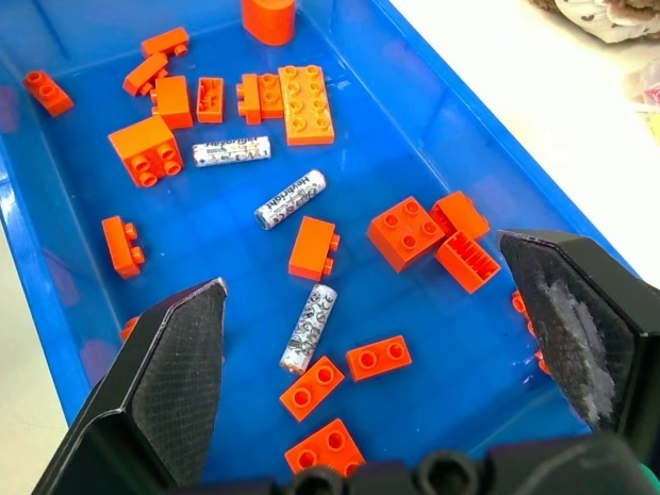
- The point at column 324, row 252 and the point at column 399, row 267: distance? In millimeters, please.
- It comes to 43 millimeters.
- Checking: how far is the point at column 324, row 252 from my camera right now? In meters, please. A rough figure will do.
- About 0.23 meters from the camera.
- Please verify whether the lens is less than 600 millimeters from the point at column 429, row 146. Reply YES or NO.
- YES.
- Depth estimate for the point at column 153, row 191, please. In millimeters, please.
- Around 237 millimeters.
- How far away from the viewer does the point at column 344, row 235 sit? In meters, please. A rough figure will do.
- Approximately 0.25 meters.
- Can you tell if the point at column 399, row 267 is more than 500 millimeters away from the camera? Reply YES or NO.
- NO.
